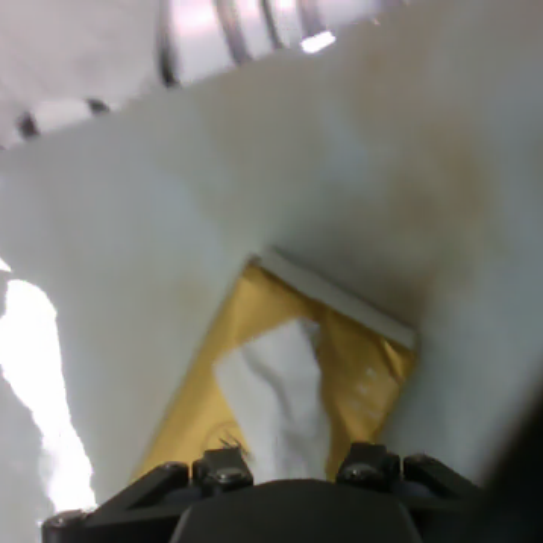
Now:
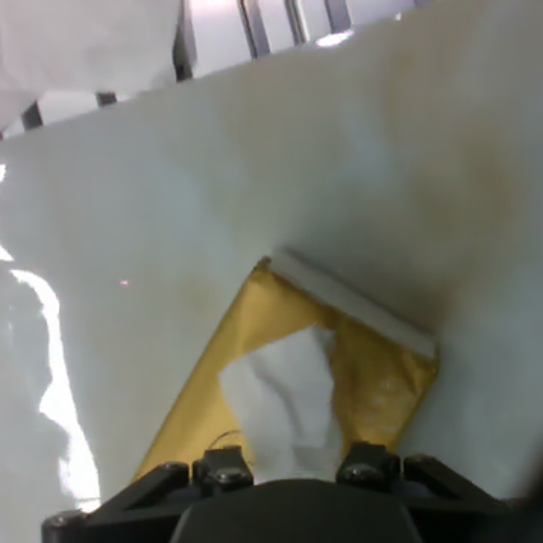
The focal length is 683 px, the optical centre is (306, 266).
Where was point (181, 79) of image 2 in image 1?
[169, 86]
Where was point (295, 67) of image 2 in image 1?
[275, 72]
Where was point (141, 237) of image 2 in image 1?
[135, 239]
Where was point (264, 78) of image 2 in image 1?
[247, 83]
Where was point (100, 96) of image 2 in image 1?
[92, 104]
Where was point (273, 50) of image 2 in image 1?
[255, 56]
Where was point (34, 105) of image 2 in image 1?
[27, 116]
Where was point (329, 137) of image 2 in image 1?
[312, 139]
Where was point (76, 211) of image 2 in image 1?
[71, 216]
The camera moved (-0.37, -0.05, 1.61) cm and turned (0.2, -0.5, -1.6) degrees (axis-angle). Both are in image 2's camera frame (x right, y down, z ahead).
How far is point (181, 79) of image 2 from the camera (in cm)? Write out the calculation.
Match in image 1: (169, 86)
Lens distortion: small
Corrected for the turn = (169, 86) rotated by (-0.2, 0.5, 1.6) degrees = (180, 85)
Shift in y = 85 - 79 = 6 px, too small to triangulate
Estimated depth ≈ 33.2 cm
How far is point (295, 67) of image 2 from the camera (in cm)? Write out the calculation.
Match in image 1: (275, 72)
Lens distortion: small
Corrected for the turn = (275, 72) rotated by (-0.2, 0.5, 1.6) degrees = (286, 74)
Shift in x = 286 - 295 = -9 px, too small to triangulate
Estimated depth ≈ 32.4 cm
